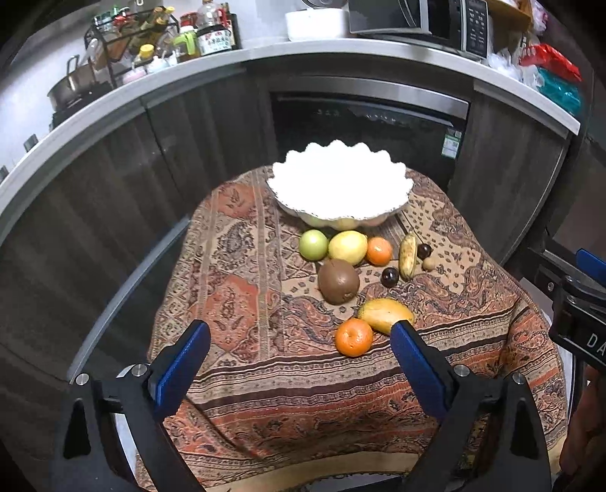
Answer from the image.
**Give the 3D distance separating the spot at (320, 343) and the spot at (125, 190). (in millimeters)**
486

**what is distance of the spot at (125, 190) to the camera
(in millimeters)**
382

**Tell me the distance from the viewpoint to the spot at (363, 237). (in millimeters)**
347

**Which one is closer up, the spot at (489, 356) or the spot at (232, 224)?**
spot at (489, 356)

